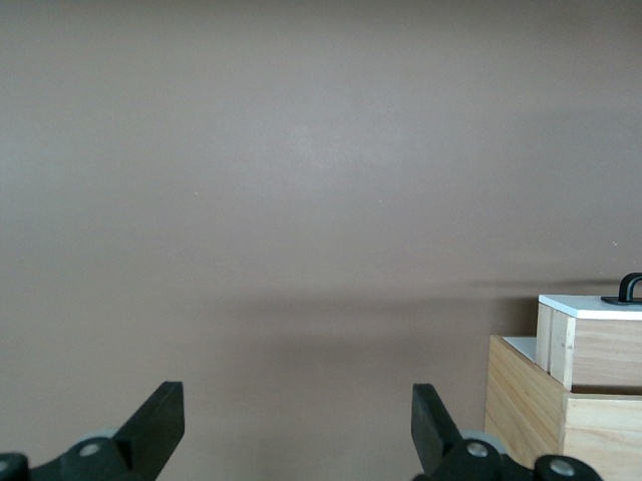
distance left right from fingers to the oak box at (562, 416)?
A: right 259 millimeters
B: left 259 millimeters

A

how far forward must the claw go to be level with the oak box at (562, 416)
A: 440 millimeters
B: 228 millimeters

B

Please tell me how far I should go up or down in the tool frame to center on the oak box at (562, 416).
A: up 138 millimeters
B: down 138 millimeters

B

